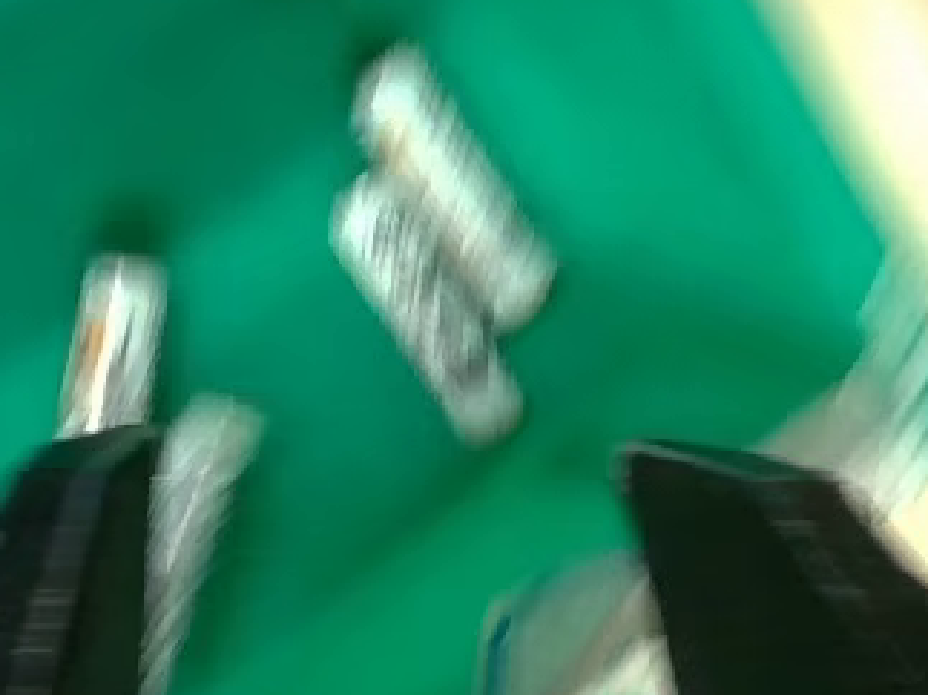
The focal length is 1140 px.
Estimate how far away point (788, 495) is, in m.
0.083
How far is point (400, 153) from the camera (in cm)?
20.8
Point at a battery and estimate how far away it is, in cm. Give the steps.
Location: (389, 251)
Edge pixels: (351, 186), (501, 434)
Size in pixels = √((501 - 351)² + (434 - 186)²) = 290 px
Real size ≈ 5.6 cm
Distance from the camera = focal length · real size / size in pixels = 1140 · 5.6 / 290 = 22.0 cm
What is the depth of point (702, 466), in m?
0.092
